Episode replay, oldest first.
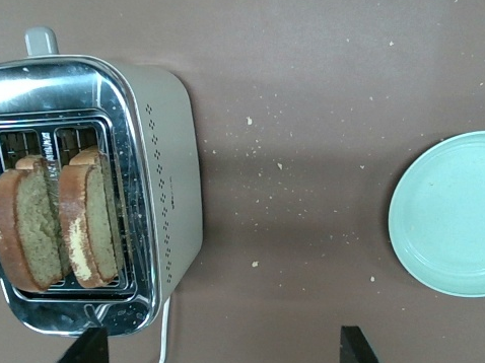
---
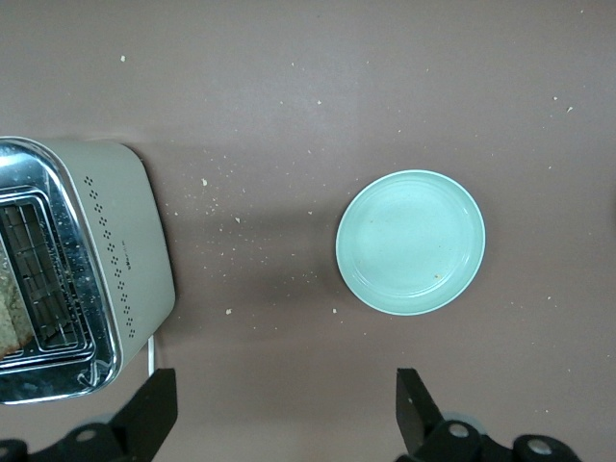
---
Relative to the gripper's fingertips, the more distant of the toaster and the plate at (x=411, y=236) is the plate.
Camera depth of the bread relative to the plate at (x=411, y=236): closer.
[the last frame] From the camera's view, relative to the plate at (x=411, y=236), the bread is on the left.
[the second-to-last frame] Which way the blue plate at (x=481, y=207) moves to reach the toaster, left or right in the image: left.
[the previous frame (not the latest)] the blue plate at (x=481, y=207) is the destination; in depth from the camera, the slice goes farther
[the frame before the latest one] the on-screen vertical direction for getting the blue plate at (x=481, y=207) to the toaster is up
